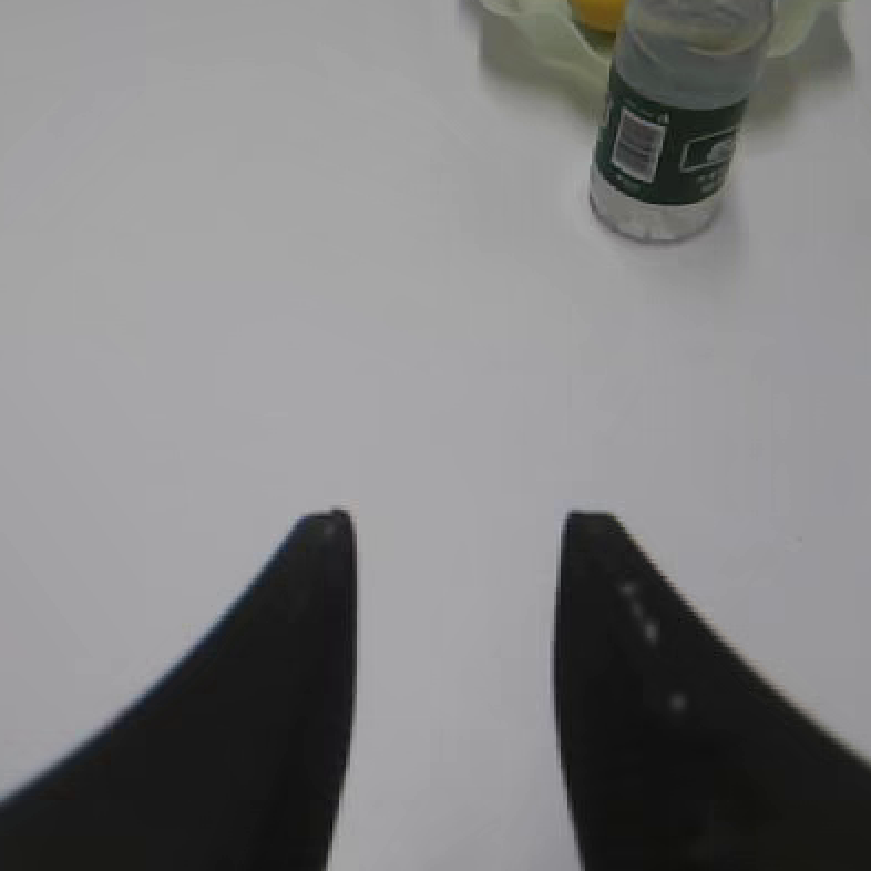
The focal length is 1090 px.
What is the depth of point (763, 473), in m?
0.41
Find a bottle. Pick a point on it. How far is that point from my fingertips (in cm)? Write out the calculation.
Where the fingertips would meet: pixel (455, 620), depth ≈ 12.0 cm
Bottle: pixel (699, 23), depth ≈ 40.8 cm
Forward = object depth − fingertip depth = 40.8 − 12.0 = 28.8 cm
Right of the fingertips ≈ 9.8 cm
Down from the fingertips ≈ -13.8 cm
Distance = √(forward² + right² + down²) = √(28.8² + 9.8² + (-13.8)²) = 33.4 cm
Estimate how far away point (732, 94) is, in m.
0.43
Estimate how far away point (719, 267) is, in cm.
47.9
